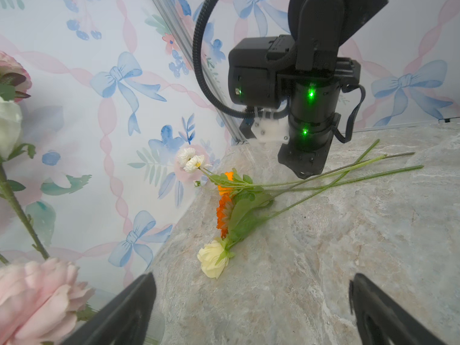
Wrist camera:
Taken left-right from the claw, the orange daisy at (227, 205) is located 0.05 m to the left.
To aim the arm at the pink bloom at (23, 302), jog it 0.12 m to the left and 0.02 m down.
The approach depth from the fingertips to the orange daisy at (227, 205) is about 0.34 m.
